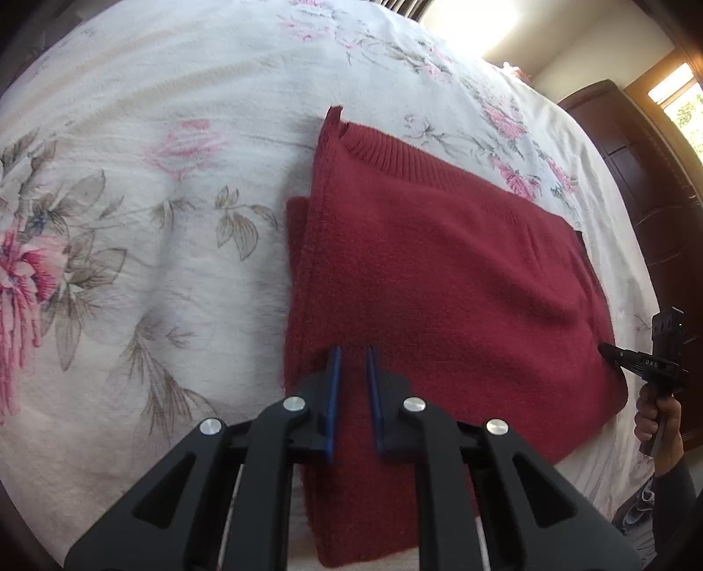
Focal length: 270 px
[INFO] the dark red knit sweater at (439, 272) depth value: 0.16 m
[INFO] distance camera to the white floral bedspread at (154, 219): 0.12 m
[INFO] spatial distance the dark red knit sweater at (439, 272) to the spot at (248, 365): 0.12 m
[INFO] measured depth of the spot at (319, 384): 0.09 m
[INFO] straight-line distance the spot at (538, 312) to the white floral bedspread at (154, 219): 0.29 m
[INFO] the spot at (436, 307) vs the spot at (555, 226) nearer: the spot at (436, 307)
